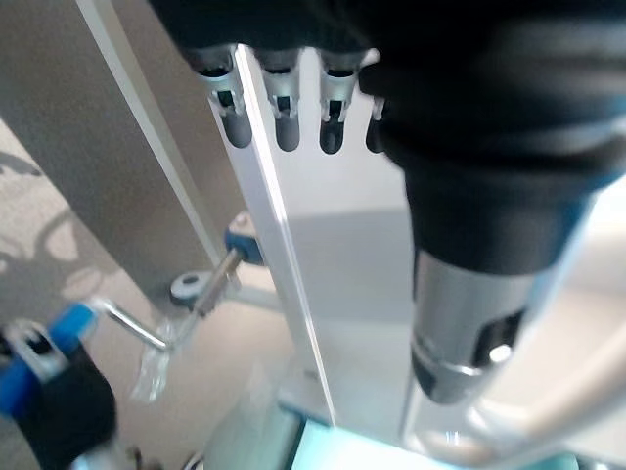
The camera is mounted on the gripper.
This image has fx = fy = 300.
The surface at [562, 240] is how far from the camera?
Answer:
6.0 centimeters.
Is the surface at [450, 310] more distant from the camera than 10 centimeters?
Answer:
Nope.
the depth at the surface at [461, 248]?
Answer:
6.5 centimeters.
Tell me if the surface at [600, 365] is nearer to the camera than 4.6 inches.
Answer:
Nope.
